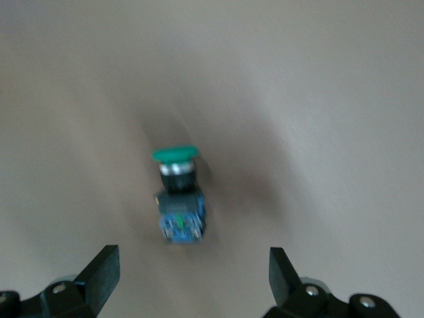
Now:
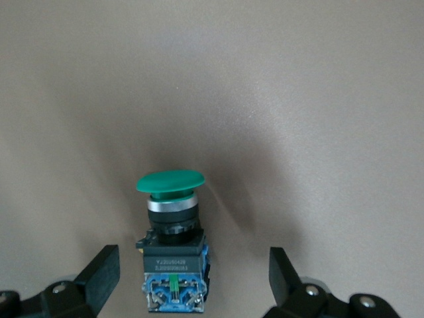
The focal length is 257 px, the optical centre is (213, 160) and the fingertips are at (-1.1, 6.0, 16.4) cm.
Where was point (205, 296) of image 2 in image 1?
[202, 232]
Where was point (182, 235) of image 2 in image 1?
[184, 190]
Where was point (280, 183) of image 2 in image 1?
[271, 153]
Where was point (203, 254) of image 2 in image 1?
[200, 203]
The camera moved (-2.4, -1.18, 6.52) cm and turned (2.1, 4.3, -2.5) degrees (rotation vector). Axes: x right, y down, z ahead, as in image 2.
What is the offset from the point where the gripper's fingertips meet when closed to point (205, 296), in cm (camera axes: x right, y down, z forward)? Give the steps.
Same point in image 1: (202, 232)
Lens distortion: small
Without the rotation = (202, 232) rotated by (-2.1, -4.3, 2.5) degrees = (179, 242)
Parallax in y = 242 − 296 = -54 px
Pixels from centre = 242 − 160 = 82 px
Depth = (focal length × move down − pixels from centre × move ahead) ÷ parallax = (257 × (-1.18) − 82 × 6.52) ÷ (-54) = (-303.26 − 534.64) ÷ (-54) = -837.9 ÷ (-54) = 15.5 cm
Right of the camera = (x − centre x) × depth ÷ focal length = (205 − 213) × 15.5 ÷ 257 = -0.5 cm
Down from the camera = (y − centre y) × depth ÷ focal length = (296 − 160) × 15.5 ÷ 257 = 8.2 cm
From the fingertips = (right, down, depth) − fingertips = (-0.5, 8.2, 15.5) − (-1.1, 6.0, 16.4) = (0.6, 2.2, -0.9) cm
Between the fingers? no
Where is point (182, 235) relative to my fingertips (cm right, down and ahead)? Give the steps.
Same point in image 1: (184, 190)
Lens distortion: small
Without the rotation = (184, 190) rotated by (-2.1, -4.3, 2.5) degrees = (163, 198)
Parallax in y = 198 − 235 = -37 px
Pixels from centre = 198 − 160 = 38 px
Depth = (focal length × move down − pixels from centre × move ahead) ÷ parallax = (257 × (-1.18) − 38 × 6.52) ÷ (-37) = (-303.26 − 247.76) ÷ (-37) = -551.02 ÷ (-37) = 14.9 cm
Right of the camera = (x − centre x) × depth ÷ focal length = (182 − 213) × 14.9 ÷ 257 = -1.8 cm
Down from the camera = (y − centre y) × depth ÷ focal length = (235 − 160) × 14.9 ÷ 257 = 4.3 cm
From the fingertips = (right, down, depth) − fingertips = (-1.8, 4.3, 14.9) − (-1.1, 6.0, 16.4) = (-0.7, -1.7, -1.5) cm
Between the fingers? maybe
